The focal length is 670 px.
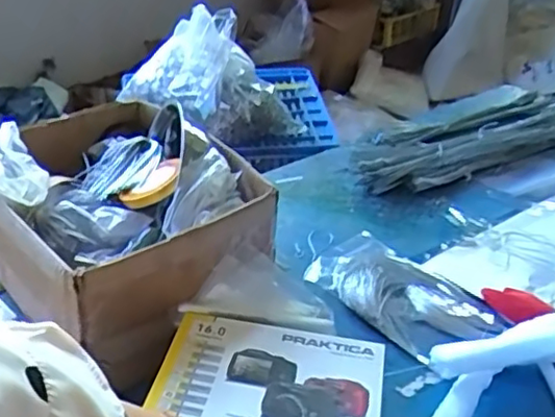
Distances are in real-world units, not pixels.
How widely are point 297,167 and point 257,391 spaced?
27.50 inches

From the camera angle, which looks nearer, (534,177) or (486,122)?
(534,177)

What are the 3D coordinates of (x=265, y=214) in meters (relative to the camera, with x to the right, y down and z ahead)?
(-0.015, 0.007, 0.825)

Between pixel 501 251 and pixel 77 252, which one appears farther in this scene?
pixel 501 251

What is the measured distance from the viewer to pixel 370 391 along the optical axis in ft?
2.131

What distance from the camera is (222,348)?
0.692m

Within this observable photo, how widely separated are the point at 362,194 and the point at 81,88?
190.8 cm

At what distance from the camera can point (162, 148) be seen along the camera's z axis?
3.151ft

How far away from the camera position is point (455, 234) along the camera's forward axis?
109.1cm

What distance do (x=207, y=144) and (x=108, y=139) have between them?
164 mm

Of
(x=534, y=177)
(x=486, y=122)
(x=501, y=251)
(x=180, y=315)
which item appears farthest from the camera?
(x=486, y=122)

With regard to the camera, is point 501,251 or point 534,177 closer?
point 501,251

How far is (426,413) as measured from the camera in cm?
76.3

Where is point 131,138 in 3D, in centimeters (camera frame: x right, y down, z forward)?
(-20.9, -10.1, 95.8)

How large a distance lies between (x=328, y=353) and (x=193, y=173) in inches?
11.02

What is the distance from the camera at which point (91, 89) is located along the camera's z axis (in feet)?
8.916

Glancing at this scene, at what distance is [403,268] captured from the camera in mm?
986

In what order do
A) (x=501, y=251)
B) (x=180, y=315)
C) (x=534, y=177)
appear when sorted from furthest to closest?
(x=534, y=177) → (x=501, y=251) → (x=180, y=315)

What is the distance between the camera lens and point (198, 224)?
77.3cm

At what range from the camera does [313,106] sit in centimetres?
165.8

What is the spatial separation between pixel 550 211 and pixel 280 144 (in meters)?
0.568

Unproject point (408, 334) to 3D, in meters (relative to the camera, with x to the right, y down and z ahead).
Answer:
(0.176, 0.168, 0.911)

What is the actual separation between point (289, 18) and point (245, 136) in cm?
158.0
